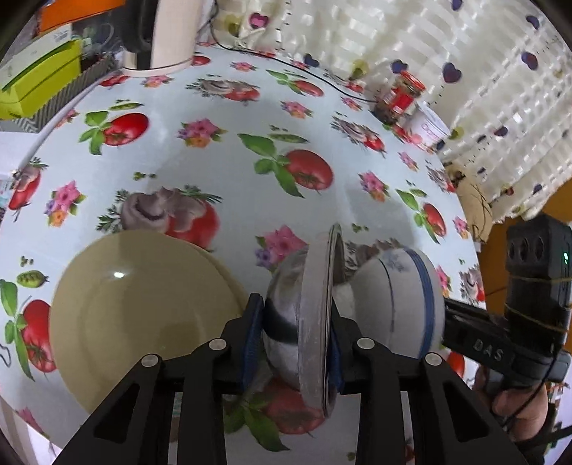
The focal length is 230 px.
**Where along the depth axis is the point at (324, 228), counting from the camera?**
24.2 centimeters

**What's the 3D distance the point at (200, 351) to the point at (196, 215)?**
15.2 centimeters

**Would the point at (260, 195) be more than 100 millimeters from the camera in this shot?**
yes

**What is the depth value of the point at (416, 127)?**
43.5 centimeters

